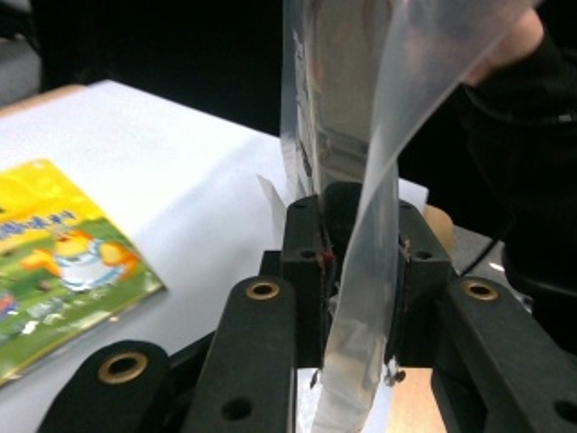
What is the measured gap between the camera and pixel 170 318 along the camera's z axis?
29.8 centimetres

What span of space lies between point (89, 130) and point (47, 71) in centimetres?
104.5

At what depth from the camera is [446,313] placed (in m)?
0.070

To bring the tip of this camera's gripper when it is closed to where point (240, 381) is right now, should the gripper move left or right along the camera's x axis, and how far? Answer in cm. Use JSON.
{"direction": "left", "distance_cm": 2.3}

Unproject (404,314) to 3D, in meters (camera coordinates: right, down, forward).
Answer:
(0.023, 0.019, 0.076)

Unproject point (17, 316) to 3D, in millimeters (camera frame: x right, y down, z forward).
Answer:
(-171, 63, 256)

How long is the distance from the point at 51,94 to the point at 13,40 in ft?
7.184

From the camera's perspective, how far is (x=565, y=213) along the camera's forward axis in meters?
0.336

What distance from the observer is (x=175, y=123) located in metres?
0.537

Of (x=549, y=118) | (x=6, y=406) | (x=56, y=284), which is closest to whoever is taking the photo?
(x=6, y=406)

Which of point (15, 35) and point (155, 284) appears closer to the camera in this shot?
point (155, 284)

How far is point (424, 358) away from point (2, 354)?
0.849 ft

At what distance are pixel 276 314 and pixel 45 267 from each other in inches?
10.97

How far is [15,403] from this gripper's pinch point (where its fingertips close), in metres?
0.237

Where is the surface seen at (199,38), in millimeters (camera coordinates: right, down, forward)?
(-216, -432, 965)

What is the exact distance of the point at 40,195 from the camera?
0.359 m

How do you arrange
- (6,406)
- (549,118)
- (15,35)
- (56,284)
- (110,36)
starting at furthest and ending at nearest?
(15,35) → (110,36) → (549,118) → (56,284) → (6,406)

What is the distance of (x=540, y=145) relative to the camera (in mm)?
319

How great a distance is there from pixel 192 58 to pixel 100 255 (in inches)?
32.04

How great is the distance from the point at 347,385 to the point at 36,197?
14.23 inches

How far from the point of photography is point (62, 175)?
38.3 centimetres

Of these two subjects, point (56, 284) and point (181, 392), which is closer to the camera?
point (181, 392)

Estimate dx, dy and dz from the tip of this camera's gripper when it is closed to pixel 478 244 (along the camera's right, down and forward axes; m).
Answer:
(0.729, 0.103, 1.374)

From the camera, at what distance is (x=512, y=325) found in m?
0.061

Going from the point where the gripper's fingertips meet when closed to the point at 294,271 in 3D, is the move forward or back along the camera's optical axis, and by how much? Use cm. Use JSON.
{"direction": "back", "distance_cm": 3.4}

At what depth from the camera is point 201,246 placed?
36.3 cm

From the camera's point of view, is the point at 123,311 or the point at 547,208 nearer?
the point at 123,311
